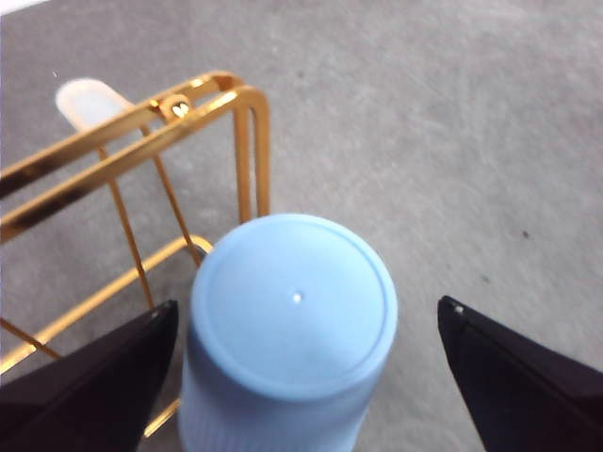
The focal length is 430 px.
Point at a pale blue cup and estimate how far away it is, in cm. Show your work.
Pixel: (294, 306)
Endpoints: (189, 328), (390, 345)
Span in pixels = √((390 - 189)² + (345 - 328)²) = 202 px
True span ≈ 5.1 cm
Distance = focal length · true span / span in pixels = 430 · 5.1 / 202 = 10.9 cm
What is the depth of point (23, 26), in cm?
44.7
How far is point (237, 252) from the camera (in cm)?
12.3
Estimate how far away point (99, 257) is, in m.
0.29
